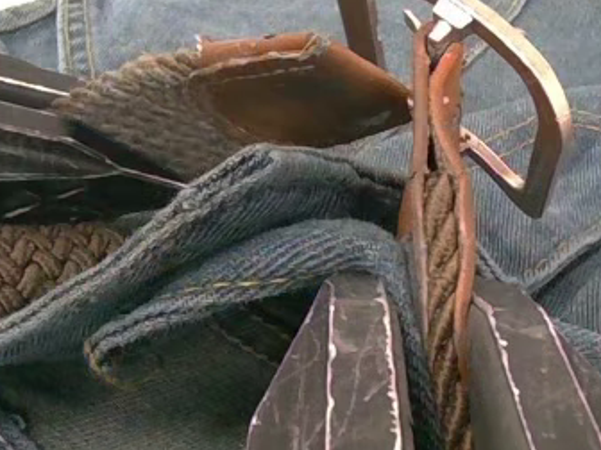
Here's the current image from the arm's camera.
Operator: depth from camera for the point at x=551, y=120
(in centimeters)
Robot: 10 centimeters from the camera.
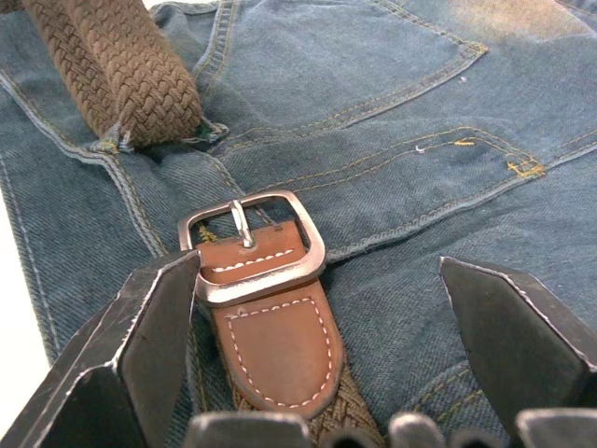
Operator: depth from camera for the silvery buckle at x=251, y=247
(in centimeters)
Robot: 11 centimeters from the camera.
